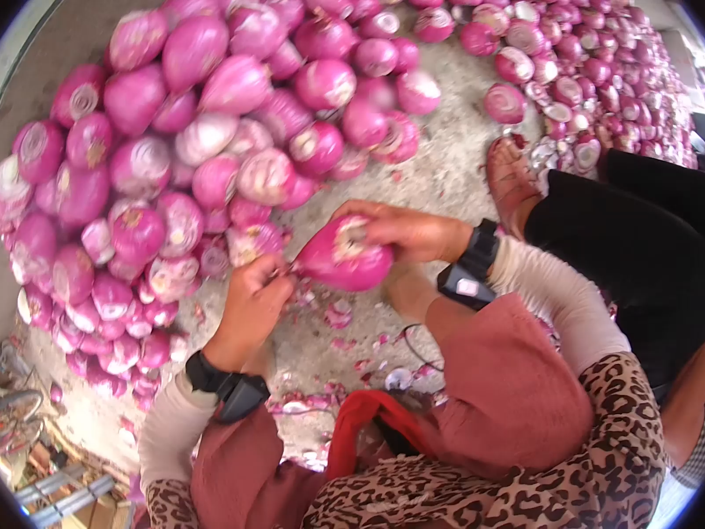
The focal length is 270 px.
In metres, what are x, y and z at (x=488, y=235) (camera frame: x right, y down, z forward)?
(0.154, -0.031, 0.277)

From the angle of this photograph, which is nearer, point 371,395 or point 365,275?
point 365,275

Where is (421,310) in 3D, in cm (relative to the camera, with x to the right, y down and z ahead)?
(11.5, 7.8, 44.1)

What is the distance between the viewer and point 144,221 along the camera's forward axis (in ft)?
0.83

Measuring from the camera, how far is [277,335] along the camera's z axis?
537 millimetres

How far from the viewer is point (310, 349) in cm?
55.8

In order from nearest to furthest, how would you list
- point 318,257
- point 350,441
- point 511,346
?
point 511,346
point 318,257
point 350,441

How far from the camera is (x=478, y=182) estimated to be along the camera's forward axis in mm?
484

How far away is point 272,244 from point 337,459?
1.103 ft

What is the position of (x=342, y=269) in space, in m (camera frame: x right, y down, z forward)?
(-0.010, 0.005, 0.266)

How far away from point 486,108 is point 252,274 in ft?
1.64

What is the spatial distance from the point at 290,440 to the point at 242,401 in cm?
56.4

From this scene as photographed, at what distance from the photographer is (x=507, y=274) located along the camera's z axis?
269 millimetres

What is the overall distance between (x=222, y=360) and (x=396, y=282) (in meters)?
0.31

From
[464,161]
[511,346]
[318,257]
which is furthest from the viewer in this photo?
[464,161]

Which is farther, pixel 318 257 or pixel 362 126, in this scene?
pixel 362 126

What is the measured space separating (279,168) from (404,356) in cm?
48.7

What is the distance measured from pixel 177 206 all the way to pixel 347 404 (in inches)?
14.43

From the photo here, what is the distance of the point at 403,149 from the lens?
0.39 meters

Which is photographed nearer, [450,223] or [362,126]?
[450,223]

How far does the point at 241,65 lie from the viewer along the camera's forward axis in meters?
0.21

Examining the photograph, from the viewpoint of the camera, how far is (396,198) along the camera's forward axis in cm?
47.5

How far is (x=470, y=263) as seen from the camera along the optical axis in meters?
0.28
